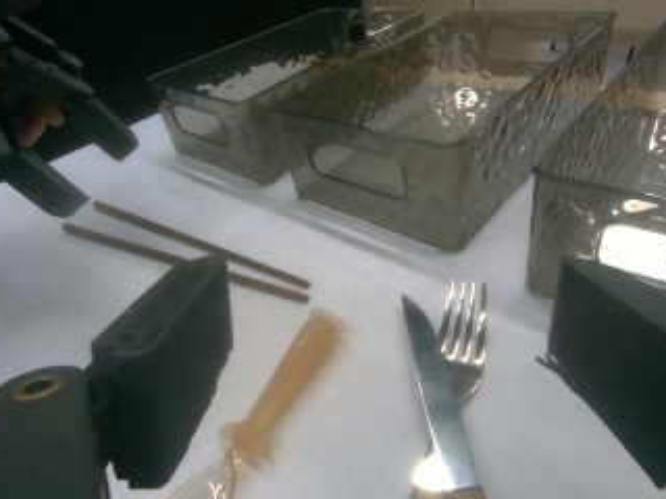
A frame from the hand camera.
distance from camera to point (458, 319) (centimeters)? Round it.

24 cm.

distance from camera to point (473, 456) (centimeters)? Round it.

19 cm.

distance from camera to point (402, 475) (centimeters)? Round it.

19 cm.

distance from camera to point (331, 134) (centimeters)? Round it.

29 cm.

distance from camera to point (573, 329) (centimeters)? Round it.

8 cm.

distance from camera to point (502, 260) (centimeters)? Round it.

27 cm.

